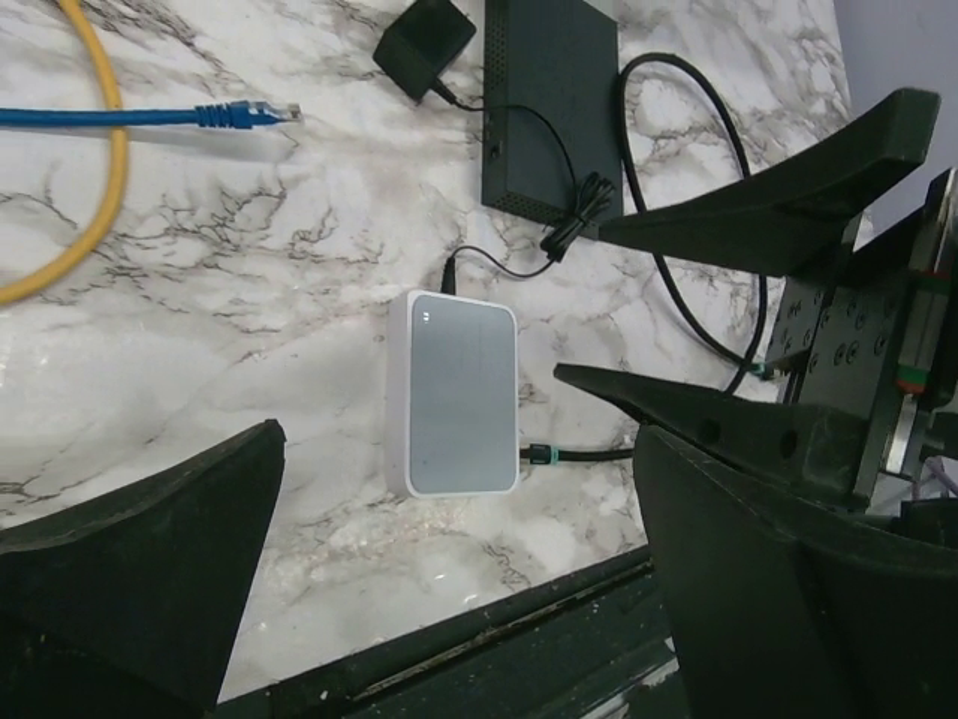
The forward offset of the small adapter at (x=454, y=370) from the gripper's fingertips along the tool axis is 11.1cm.
